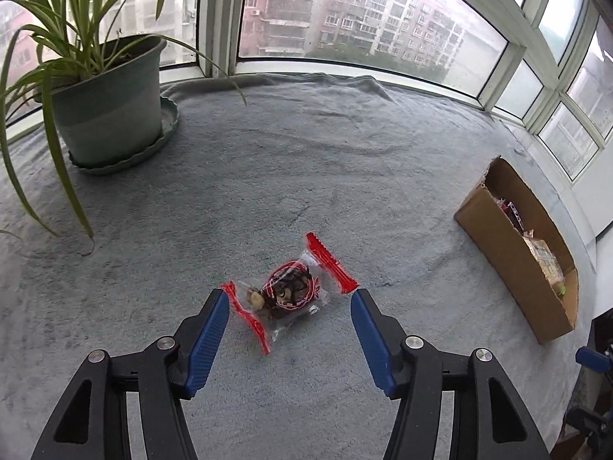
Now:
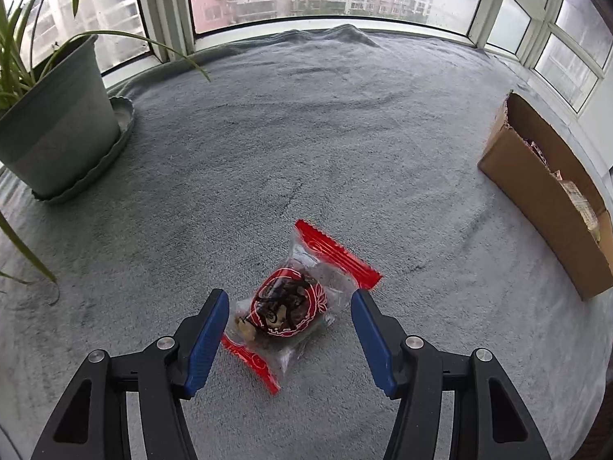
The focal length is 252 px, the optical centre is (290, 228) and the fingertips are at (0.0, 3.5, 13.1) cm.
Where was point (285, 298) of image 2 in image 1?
[293, 282]
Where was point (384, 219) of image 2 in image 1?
[367, 244]
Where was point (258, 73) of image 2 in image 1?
[286, 107]
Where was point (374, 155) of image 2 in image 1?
[368, 194]
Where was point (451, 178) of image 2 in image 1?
[427, 222]
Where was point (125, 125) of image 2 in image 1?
[168, 124]
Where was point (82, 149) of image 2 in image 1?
[133, 136]
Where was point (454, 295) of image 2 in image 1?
[415, 311]
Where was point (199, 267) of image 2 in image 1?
[220, 252]
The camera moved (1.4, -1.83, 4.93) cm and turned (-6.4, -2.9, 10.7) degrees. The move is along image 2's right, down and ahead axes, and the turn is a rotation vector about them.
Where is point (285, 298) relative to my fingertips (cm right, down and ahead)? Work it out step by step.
Same point in image 1: (293, 282)
Lens distortion: small
Corrected for the turn = (293, 282) rotated by (6.4, 2.9, -10.7) degrees = (313, 251)
Disparity in y = 251 − 298 = -47 px
Pixels from centre = 251 − 228 = 23 px
Depth = (focal length × move down − pixels from centre × move ahead) ÷ disparity = (252 × (-1.83) − 23 × 4.93) ÷ (-47) = (-461.16 − 113.39) ÷ (-47) = -574.55 ÷ (-47) = 12.2 cm
Right of the camera = (x − centre x) × depth ÷ focal length = (285 − 290) × 12.2 ÷ 252 = -0.2 cm
Down from the camera = (y − centre y) × depth ÷ focal length = (298 − 228) × 12.2 ÷ 252 = 3.4 cm
From the fingertips = (right, down, depth) − fingertips = (-0.2, 3.4, 12.2) − (0.0, 3.5, 13.1) = (-0.2, -0.1, -0.9) cm
Between the fingers? yes
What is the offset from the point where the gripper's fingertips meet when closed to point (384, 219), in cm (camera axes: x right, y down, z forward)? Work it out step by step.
Same point in image 1: (367, 244)
Lens distortion: small
Corrected for the turn = (367, 244) rotated by (6.4, 2.9, -10.7) degrees = (380, 200)
Disparity in y = 200 − 219 = -19 px
Pixels from centre = 200 − 228 = -28 px
Depth = (focal length × move down − pixels from centre × move ahead) ÷ disparity = (252 × (-1.83) − (-28) × 4.93) ÷ (-19) = (-461.16 − (-138.04)) ÷ (-19) = -323.12 ÷ (-19) = 17.0 cm
Right of the camera ≈ 6.7 cm
Down from the camera ≈ -0.7 cm
From the fingertips = (right, down, depth) − fingertips = (6.7, -0.7, 17.0) − (0.0, 3.5, 13.1) = (6.7, -4.2, 3.9) cm
Between the fingers? no
